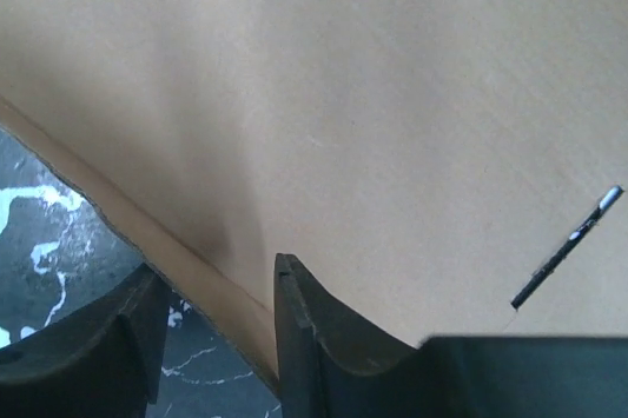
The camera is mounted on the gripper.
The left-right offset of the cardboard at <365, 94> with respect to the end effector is 2.0 inches to the right.
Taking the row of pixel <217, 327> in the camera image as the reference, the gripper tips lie above it.
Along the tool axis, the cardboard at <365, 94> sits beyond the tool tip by 2.4 inches.
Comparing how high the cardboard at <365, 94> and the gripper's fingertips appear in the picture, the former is higher.
